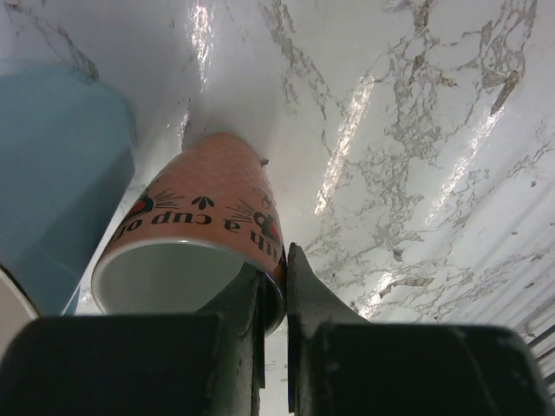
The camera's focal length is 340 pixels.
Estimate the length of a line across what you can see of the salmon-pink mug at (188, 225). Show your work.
True span ~ 5.7 cm
Edge pixels: (124, 218), (282, 237)
Apparent span = sqrt((282 - 124)**2 + (237 - 218)**2) = 159 px
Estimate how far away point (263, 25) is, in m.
0.147
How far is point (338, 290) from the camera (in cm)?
25.0
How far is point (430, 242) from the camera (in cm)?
22.2
